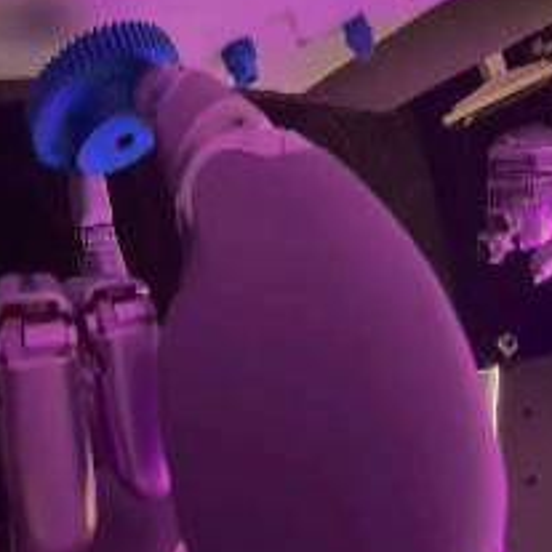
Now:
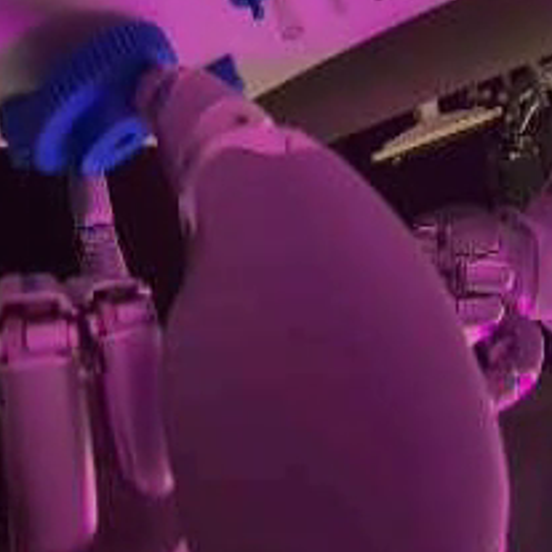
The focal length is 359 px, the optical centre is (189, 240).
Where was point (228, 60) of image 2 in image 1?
[363, 16]
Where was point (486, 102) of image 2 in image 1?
out of view
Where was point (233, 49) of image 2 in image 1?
[367, 8]
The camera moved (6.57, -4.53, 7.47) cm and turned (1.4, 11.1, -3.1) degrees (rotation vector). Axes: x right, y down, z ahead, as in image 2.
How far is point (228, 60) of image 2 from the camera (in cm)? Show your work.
Match in image 1: (363, 16)
Lens distortion: too large to triangulate
Depth by eye: about 16.5 cm
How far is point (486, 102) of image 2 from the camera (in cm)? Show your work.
Match in image 1: out of view, so can't triangulate
Depth by eye: about 112.2 cm
